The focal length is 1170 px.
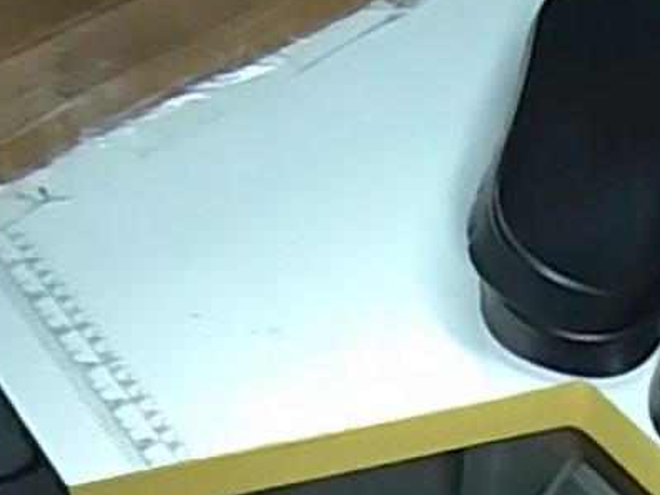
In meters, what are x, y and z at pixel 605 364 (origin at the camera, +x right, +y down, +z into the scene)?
(0.117, 0.050, 0.498)

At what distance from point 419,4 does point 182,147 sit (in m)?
0.164

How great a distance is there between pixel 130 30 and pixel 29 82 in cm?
6.3

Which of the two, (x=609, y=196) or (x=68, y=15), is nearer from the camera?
(x=609, y=196)

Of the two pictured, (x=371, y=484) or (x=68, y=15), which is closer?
(x=68, y=15)

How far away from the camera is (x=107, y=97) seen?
628mm

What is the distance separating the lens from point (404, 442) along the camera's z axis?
1.684 ft

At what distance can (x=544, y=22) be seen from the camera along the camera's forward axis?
606 millimetres

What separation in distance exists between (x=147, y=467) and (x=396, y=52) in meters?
0.266

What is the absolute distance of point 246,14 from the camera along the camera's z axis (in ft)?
2.156

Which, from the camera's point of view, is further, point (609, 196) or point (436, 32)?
point (436, 32)

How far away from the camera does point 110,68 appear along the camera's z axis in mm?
634

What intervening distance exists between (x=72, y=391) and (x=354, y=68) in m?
0.231

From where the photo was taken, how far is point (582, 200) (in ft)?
1.730

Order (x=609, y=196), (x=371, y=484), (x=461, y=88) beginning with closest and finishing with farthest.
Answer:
1. (x=609, y=196)
2. (x=461, y=88)
3. (x=371, y=484)

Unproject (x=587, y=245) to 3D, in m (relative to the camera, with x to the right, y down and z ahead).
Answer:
(0.111, -0.001, 0.502)

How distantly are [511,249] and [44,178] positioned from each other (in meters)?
0.250

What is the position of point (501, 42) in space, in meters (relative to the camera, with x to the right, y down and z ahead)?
(0.091, -0.109, 0.614)

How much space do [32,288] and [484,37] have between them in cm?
26.8

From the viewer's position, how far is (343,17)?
2.168 ft

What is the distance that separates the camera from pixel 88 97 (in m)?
0.625

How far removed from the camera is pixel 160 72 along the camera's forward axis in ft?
2.085

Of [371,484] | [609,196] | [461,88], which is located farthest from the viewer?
[371,484]
